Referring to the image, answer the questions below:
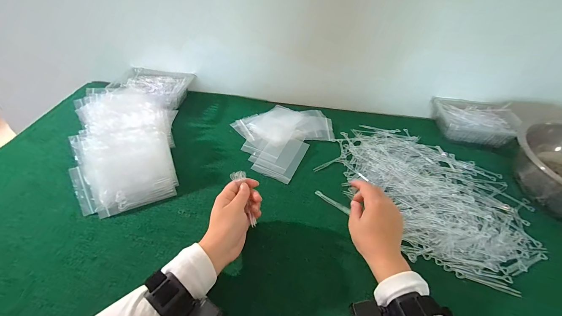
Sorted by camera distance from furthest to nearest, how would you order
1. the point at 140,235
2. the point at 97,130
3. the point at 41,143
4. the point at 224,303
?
the point at 41,143
the point at 97,130
the point at 140,235
the point at 224,303

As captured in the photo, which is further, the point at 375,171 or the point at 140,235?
the point at 375,171

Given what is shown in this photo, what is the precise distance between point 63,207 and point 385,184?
0.566 meters

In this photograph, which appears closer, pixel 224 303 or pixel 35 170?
pixel 224 303

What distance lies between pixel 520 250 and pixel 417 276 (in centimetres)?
22.8

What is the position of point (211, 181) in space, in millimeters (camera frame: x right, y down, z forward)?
(-132, 44, 503)

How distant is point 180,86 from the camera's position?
26.05 inches

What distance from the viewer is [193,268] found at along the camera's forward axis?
32.2 cm

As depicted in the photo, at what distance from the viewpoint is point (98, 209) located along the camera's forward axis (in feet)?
1.422

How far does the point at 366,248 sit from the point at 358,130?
33.9cm

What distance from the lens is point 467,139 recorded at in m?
0.606

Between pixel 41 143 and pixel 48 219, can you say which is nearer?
pixel 48 219

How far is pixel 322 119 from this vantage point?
25.60 inches

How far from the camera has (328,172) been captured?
53.2 cm

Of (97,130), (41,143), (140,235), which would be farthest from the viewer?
(41,143)

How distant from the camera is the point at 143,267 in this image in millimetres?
377

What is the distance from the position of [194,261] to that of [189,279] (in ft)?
0.071

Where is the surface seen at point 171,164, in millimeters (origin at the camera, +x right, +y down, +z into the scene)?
(-202, 13, 488)

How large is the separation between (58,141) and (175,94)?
0.255 metres

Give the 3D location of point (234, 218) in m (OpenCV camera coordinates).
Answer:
(-0.063, 0.082, 0.360)

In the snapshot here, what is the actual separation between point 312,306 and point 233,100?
51.9 cm

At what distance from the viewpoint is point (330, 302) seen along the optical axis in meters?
0.356

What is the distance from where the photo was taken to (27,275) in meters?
0.361
